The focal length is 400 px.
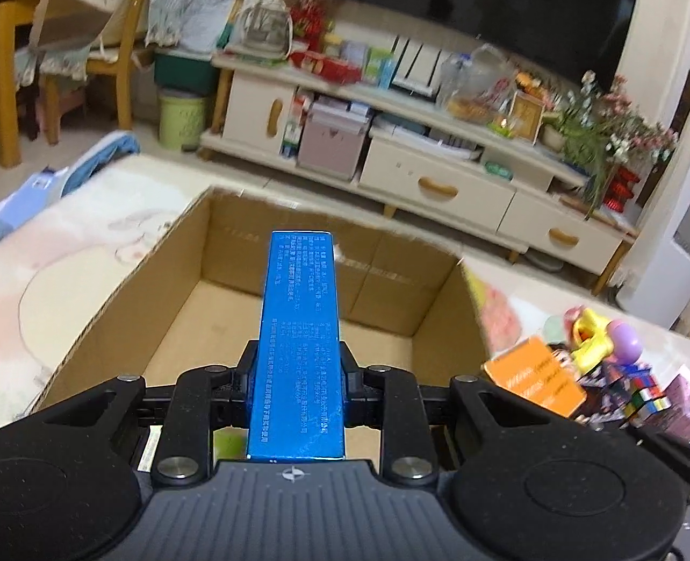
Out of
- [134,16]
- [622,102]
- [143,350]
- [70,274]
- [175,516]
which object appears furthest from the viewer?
[622,102]

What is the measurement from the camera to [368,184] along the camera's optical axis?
1.219 metres

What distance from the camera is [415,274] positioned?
0.278 metres

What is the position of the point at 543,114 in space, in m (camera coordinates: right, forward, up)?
(0.684, 1.156, 0.537)

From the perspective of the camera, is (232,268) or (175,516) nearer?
(175,516)

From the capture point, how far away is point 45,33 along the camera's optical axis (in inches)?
34.41

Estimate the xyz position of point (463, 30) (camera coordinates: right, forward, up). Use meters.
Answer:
(0.415, 1.104, 0.809)

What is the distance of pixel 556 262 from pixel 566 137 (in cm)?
42.6

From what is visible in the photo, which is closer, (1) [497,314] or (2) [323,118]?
(1) [497,314]

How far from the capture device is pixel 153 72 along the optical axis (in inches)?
49.10

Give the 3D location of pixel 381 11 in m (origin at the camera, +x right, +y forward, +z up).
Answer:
(0.148, 1.149, 0.908)

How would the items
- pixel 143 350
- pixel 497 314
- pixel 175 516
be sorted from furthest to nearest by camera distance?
pixel 497 314
pixel 143 350
pixel 175 516

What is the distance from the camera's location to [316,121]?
3.706 feet

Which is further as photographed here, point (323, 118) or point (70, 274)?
point (323, 118)

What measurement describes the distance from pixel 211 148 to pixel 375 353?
1.226 m

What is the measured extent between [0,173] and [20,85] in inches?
12.97

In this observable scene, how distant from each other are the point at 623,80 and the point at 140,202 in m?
1.534

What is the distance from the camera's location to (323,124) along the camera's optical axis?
112.9cm

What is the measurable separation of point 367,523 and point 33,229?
35.7cm

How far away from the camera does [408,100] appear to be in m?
1.146

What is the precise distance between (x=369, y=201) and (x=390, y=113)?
0.985ft

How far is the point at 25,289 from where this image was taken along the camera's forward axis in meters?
0.226

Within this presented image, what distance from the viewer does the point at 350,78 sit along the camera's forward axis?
1077 mm
